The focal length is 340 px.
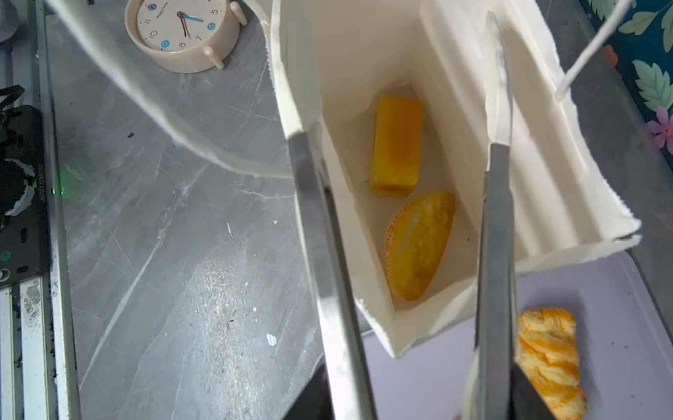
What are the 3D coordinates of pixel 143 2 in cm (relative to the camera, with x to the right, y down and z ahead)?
(-24.1, -25.4, 49.3)

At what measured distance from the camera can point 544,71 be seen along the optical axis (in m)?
0.142

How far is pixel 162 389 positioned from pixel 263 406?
105 millimetres

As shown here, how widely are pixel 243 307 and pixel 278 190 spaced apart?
0.128 m

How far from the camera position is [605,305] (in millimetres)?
336

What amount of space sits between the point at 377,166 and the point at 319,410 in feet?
0.915

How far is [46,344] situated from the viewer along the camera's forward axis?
1.465 ft

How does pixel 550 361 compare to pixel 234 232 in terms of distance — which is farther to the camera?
pixel 234 232

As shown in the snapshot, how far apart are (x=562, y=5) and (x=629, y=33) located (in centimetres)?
10.1

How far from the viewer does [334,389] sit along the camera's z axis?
0.248ft

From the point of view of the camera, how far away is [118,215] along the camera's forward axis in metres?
0.465

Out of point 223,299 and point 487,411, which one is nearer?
point 487,411

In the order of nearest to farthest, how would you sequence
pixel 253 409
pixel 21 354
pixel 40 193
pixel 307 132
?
pixel 307 132 < pixel 253 409 < pixel 21 354 < pixel 40 193

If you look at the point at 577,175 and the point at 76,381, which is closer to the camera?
the point at 577,175

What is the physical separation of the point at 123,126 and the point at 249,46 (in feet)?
0.587

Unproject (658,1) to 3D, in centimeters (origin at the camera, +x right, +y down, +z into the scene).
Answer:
(38.4, -23.7, 32.0)

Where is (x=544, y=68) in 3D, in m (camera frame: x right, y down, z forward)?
(0.099, -0.063, 0.142)

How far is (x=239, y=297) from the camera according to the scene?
41.9cm

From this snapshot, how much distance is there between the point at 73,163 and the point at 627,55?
724 millimetres

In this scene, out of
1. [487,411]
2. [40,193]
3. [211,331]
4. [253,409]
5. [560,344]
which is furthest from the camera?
[40,193]

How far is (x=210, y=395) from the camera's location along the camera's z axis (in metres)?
0.403

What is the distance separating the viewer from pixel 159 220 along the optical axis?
1.492 feet

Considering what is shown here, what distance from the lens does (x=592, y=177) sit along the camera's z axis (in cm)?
13.2
